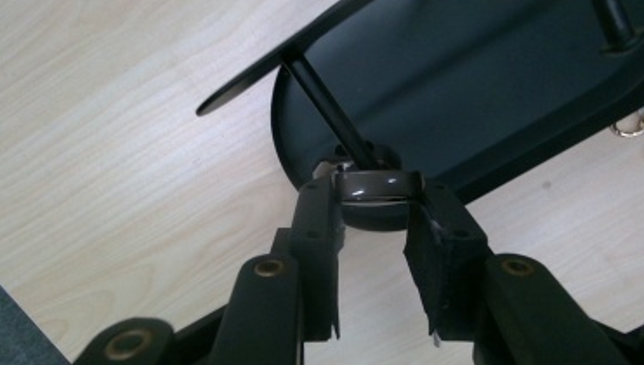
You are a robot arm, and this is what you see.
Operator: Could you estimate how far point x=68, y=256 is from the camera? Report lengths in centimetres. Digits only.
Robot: 29.8
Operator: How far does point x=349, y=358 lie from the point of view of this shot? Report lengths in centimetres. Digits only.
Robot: 31.3
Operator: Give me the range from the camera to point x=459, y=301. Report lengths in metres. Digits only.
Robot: 0.076
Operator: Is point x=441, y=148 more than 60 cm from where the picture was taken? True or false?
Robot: False.
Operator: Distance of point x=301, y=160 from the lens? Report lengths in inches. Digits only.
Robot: 10.8
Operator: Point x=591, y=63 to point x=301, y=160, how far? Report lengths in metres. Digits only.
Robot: 0.213
